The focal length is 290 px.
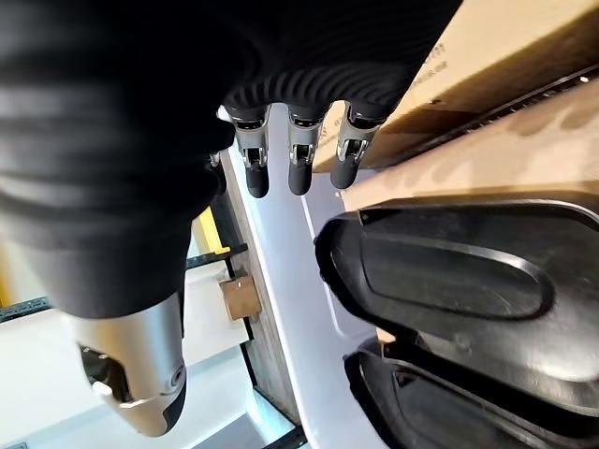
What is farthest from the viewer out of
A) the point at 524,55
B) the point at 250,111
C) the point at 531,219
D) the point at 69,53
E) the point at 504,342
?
the point at 504,342

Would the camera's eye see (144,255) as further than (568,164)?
No

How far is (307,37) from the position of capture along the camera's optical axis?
0.062 meters

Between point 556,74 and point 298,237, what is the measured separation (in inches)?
10.49

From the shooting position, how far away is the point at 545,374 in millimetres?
183

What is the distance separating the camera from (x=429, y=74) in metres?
0.184

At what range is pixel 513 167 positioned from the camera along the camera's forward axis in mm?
191

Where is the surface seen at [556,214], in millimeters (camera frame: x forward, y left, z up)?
(161, -148, 13)

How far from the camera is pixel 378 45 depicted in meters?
0.068

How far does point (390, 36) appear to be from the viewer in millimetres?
66

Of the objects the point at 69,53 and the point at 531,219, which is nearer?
the point at 69,53

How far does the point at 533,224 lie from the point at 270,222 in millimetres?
252

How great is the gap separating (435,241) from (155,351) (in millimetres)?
226

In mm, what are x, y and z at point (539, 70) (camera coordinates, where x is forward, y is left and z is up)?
(163, -141, 94)

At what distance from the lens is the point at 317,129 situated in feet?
0.454

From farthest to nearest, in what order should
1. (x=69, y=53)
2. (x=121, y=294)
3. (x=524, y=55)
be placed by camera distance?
(x=524, y=55), (x=121, y=294), (x=69, y=53)

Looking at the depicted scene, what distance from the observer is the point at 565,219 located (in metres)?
0.158

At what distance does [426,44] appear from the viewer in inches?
2.81

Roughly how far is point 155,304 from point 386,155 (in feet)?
0.964

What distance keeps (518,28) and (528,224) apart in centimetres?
10.4

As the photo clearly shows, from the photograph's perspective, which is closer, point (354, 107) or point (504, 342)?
point (354, 107)

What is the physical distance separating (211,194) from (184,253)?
0.015 m

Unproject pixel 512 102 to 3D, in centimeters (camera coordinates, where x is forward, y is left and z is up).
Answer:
(20.4, -15.7, 9.4)
